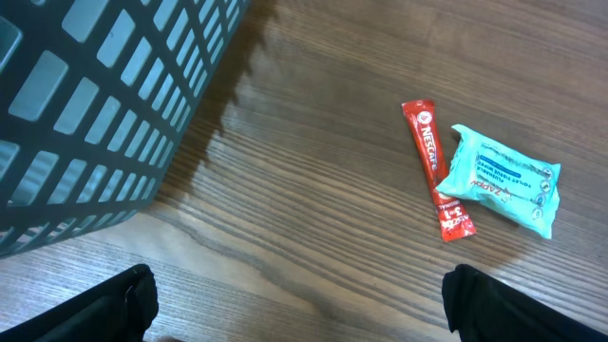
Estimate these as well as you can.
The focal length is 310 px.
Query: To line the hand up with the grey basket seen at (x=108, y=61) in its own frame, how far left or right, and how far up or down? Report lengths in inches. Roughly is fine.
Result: left 4in / up 2in
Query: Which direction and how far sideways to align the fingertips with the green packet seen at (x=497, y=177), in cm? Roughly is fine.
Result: right 19cm
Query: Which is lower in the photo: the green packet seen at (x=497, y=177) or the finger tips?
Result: the finger tips
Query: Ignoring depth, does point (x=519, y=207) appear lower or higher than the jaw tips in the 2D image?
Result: higher
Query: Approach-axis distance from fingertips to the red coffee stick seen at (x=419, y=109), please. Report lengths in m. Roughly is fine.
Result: 0.26m
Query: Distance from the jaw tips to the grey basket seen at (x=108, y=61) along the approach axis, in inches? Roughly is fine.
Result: 3in
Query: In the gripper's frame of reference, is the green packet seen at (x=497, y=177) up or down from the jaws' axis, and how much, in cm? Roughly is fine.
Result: down 7cm
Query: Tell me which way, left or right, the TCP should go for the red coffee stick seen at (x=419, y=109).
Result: right
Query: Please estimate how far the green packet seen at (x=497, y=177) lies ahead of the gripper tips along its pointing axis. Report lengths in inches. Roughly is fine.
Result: 8in
